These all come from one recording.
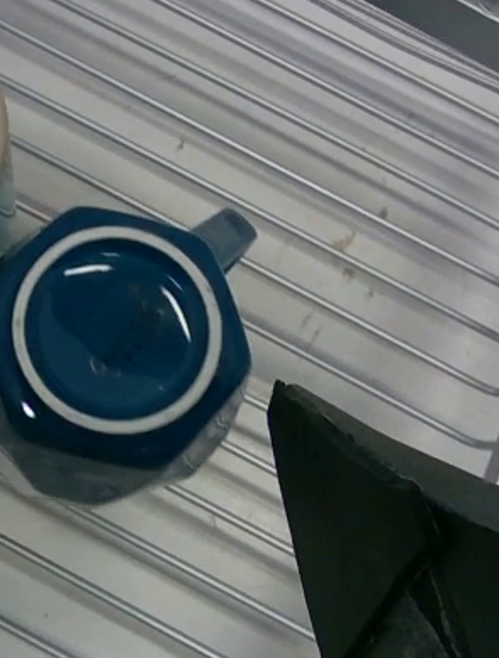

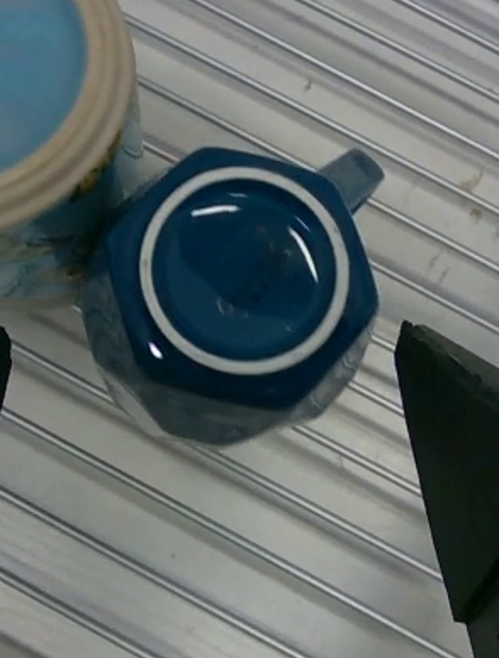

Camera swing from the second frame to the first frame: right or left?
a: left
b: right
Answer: b
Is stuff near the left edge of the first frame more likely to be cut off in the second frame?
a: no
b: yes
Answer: a
